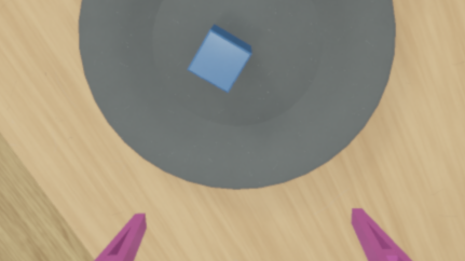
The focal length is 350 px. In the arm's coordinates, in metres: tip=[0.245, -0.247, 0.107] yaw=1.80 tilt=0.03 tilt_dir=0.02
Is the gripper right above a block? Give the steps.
Block: pixel (220, 58)
Spot straight below the gripper: (246, 87)
Error right in the image: about -0.018 m
Error up in the image: about 0.033 m
Image right, in the arm's axes = (cos(yaw), sin(yaw)) = (cos(1.80), sin(1.80)) = (-0.227, 0.974)
Image up, in the arm's axes = (-sin(yaw), cos(yaw)) = (-0.974, -0.227)
Move = error right * image right + error up * image up = -0.018 * (-0.227, 0.974) + 0.033 * (-0.974, -0.227) = (-0.028, -0.025) m
Goal = tip + move = (0.245, -0.247) + (-0.028, -0.025) = (0.217, -0.272) m
Length of the move = sqrt((-0.028)^2 + (-0.025)^2) = 0.038 m
Lined up (within 0.02 m)? 0.038 >= 0.02, so no
